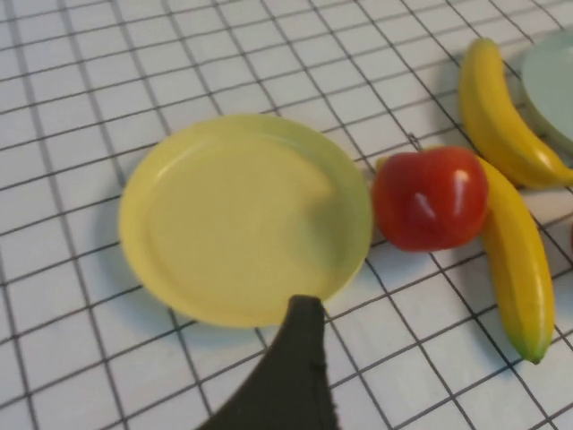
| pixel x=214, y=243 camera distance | 39.7 cm |
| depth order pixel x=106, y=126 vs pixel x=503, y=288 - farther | pixel x=106, y=126 |
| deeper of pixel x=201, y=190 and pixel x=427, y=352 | pixel x=201, y=190 |
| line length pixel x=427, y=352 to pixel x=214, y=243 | 16.6 cm |
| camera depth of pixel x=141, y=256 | 37.7 cm |
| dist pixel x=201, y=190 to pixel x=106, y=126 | 10.6 cm |
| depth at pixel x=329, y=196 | 42.3 cm |
